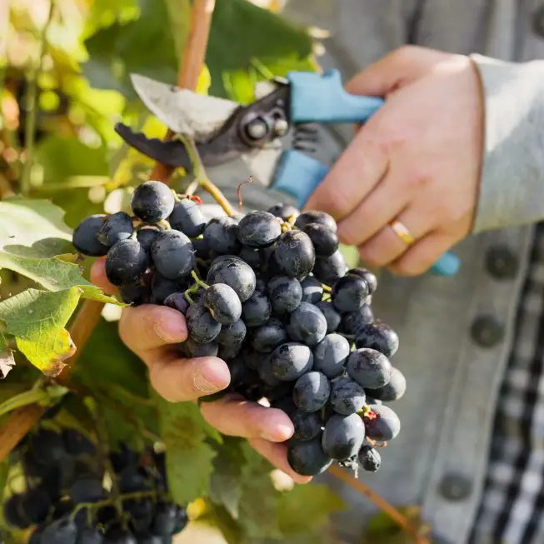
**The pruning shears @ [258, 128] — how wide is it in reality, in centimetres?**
roughly 5.7 cm

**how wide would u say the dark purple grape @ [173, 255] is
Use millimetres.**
That'd be about 21 mm.

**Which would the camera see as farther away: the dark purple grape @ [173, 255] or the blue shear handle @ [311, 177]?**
The blue shear handle is more distant.

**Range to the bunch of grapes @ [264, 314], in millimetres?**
Depth: 546 mm.

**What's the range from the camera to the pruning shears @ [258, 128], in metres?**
Roughly 0.662 m.

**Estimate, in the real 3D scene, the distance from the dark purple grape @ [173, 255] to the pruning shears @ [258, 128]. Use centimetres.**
Close to 13.9 cm.

